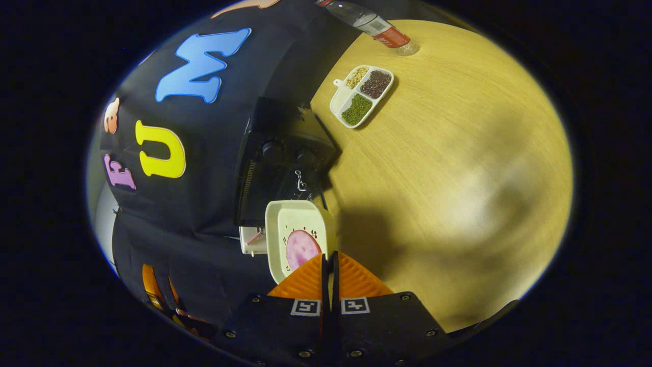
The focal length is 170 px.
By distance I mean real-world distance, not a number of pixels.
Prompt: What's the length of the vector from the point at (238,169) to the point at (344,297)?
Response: They're about 0.297 m apart.

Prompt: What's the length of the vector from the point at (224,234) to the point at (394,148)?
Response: They're about 0.951 m apart.

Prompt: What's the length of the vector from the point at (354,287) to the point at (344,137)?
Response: They're about 0.317 m apart.

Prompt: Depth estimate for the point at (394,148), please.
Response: Maybe 0.227 m.

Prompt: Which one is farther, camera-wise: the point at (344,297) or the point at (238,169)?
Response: The point at (238,169) is more distant.

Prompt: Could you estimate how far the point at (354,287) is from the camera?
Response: Maybe 0.083 m.

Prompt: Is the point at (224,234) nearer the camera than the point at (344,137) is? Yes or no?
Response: no

